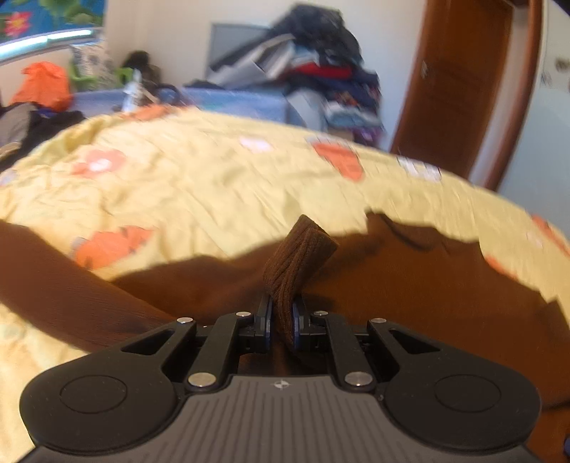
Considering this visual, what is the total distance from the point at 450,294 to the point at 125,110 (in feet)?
2.423

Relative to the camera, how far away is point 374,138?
1.909 meters

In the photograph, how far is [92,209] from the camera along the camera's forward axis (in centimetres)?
23.6

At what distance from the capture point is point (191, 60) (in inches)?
80.07

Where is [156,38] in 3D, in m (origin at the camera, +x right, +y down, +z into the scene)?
(-1.244, -1.989, 1.882)

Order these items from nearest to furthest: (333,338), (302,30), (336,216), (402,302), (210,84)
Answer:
(333,338) < (402,302) < (336,216) < (302,30) < (210,84)

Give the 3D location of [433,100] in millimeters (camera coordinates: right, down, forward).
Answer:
(1347, -1223, 1863)

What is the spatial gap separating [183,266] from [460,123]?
2.679 metres

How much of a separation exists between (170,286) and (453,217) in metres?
0.392

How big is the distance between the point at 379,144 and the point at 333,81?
781 millimetres

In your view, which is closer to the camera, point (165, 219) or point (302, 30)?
point (165, 219)

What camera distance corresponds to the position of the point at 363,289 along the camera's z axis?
21.1cm

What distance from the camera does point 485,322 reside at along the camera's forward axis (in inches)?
7.45

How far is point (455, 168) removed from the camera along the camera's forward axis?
2.165 m

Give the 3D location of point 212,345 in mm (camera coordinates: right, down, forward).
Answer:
(-21, 33, 76)

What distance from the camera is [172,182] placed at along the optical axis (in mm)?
297

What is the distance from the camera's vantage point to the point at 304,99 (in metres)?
1.634

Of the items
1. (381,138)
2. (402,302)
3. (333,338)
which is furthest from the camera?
(381,138)

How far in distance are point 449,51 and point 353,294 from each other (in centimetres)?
256.0

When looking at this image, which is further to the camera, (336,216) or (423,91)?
(423,91)

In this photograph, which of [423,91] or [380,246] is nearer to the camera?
[380,246]

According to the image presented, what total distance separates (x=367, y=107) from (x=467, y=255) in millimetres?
1830

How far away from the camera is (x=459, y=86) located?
1.714 m
